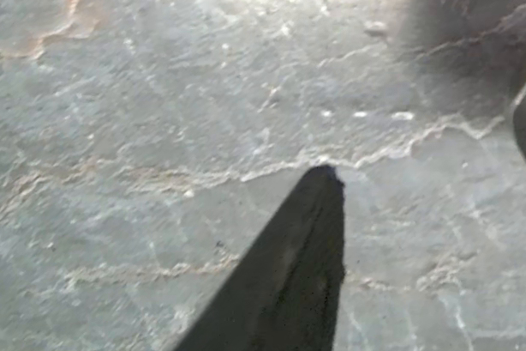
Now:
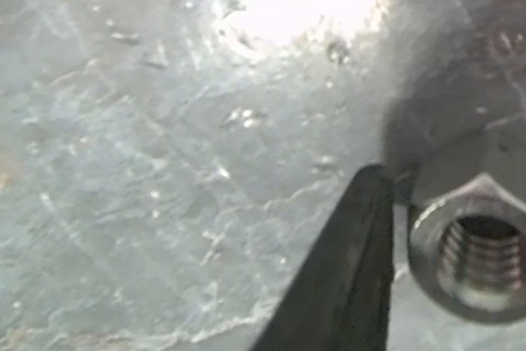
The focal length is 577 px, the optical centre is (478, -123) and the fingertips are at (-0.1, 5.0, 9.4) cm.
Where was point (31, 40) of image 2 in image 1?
out of view
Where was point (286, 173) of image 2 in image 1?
[341, 36]
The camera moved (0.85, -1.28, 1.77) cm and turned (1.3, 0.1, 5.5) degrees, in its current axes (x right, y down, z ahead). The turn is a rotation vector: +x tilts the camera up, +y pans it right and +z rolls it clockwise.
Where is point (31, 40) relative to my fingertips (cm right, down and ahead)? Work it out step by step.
Same point in image 1: out of view, so can't triangulate
Depth ≈ 10.3 cm
Right of the camera = (x − centre x) × depth ÷ focal length = (31 − 478) × 10.3 ÷ 577 = -8.0 cm
Down from the camera = (y − centre y) × depth ÷ focal length = (40 − (-123)) × 10.3 ÷ 577 = 2.9 cm
From the fingertips = (right, down, depth) − fingertips = (-8.0, 2.9, 10.3) − (-0.1, 5.0, 9.4) = (-7.9, -2.1, 0.9) cm
If I closed now, would that point be between the fingertips? no
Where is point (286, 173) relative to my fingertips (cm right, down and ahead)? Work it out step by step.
Same point in image 1: (341, 36)
Lens distortion: small
With the camera's turn undone = (341, 36) rotated by (-1.3, -0.1, -5.5) degrees = (356, 63)
Shift in y = 63 − 173 = -110 px
Pixels from centre = 63 − (-123) = 186 px
Depth = (focal length × move down − pixels from centre × move ahead) ÷ shift = (577 × (-1.28) − 186 × 1.77) ÷ (-110) = (-738.56 − 329.22) ÷ (-110) = -1067.78 ÷ (-110) = 9.7 cm
Right of the camera ≈ -3.3 cm
Down from the camera ≈ 4.7 cm
From the fingertips = (right, down, depth) − fingertips = (-3.3, 4.7, 9.7) − (-0.1, 5.0, 9.4) = (-3.2, -0.3, 0.3) cm
If I closed now, would that point be between the fingertips? maybe
